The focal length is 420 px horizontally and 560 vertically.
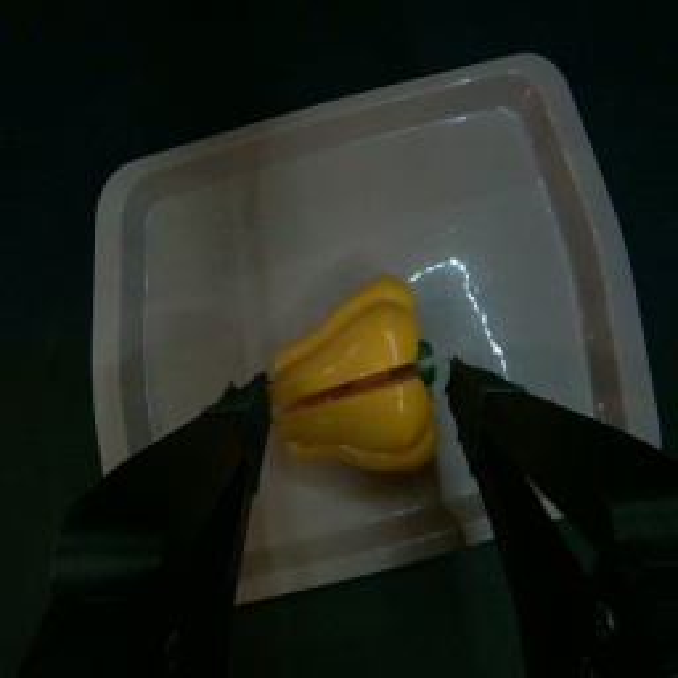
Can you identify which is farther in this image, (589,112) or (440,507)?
(589,112)

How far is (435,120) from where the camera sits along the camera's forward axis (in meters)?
0.20

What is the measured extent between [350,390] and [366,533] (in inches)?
2.04

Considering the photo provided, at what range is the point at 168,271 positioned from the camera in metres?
0.19

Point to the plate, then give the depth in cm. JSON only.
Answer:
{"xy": [189, 242], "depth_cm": 19.1}

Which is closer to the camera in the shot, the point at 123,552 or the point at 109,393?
the point at 123,552

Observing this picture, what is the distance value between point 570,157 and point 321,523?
0.520 feet

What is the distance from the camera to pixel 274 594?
6.15 inches

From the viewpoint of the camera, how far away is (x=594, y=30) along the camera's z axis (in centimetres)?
20.8

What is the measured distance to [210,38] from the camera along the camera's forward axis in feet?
0.70

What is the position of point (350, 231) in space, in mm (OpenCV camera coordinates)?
(4, -36, 190)

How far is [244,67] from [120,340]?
0.389ft

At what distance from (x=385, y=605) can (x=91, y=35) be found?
0.833ft

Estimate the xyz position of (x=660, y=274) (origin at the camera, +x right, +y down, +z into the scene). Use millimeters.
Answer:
(141, -21, 182)

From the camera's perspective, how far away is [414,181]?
19.4 cm

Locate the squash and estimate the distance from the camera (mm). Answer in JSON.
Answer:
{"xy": [361, 374], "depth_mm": 138}

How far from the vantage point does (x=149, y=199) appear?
192 millimetres

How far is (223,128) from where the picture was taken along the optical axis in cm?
20.3

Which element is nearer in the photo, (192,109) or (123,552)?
(123,552)
